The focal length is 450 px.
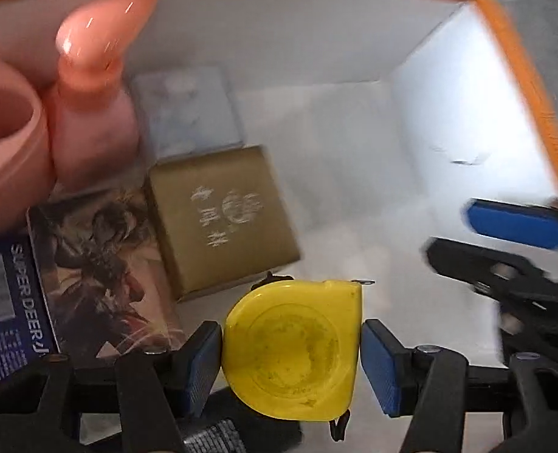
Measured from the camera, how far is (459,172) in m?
0.266

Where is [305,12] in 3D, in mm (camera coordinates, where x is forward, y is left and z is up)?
(196, -12, 100)

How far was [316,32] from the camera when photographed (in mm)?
217

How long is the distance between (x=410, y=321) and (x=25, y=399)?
227 millimetres

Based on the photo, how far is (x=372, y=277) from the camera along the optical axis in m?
0.259

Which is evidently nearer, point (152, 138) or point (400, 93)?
point (152, 138)

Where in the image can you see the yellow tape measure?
(294, 351)

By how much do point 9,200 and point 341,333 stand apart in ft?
0.435

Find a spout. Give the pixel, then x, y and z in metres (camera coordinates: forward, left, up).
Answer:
[93,85], at (0.144, 0.065, 0.049)

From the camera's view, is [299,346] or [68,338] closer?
[299,346]

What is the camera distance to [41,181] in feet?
0.562

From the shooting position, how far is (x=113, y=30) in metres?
0.132

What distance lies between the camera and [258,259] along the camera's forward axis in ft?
0.624

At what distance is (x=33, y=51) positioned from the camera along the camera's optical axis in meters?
0.146

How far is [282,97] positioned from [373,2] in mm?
86

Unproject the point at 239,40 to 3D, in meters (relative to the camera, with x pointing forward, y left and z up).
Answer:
(0.203, 0.019, 0.088)

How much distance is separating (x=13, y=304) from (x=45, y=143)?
0.071 meters

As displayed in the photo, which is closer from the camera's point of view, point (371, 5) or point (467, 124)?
point (371, 5)

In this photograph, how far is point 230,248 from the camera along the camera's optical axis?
0.611ft
